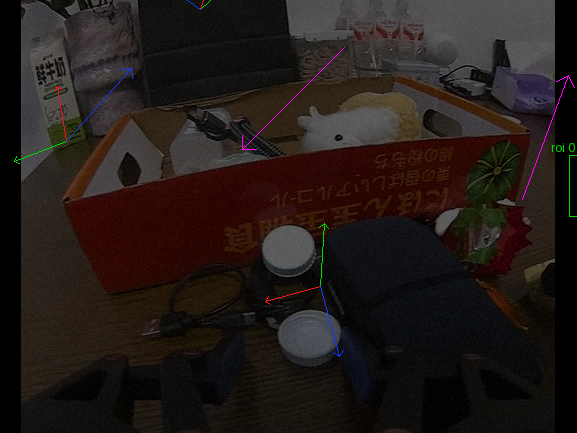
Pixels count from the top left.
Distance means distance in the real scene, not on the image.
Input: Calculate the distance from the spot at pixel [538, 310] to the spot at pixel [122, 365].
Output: 21.5 cm
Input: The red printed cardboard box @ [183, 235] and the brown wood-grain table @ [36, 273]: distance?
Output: 16.2 cm
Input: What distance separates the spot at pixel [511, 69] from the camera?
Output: 55.2 cm
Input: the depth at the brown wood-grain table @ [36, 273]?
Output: 24.1 cm
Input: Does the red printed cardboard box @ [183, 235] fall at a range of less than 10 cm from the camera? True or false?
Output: false
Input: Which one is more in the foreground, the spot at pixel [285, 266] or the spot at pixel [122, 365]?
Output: the spot at pixel [122, 365]
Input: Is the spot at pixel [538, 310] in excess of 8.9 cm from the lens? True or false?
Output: true
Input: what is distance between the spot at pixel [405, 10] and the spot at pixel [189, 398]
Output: 80.1 cm
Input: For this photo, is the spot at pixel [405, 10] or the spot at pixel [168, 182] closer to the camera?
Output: the spot at pixel [168, 182]
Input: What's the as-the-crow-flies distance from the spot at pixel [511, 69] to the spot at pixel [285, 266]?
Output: 65.4 cm
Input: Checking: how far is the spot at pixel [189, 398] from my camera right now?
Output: 7.0 cm
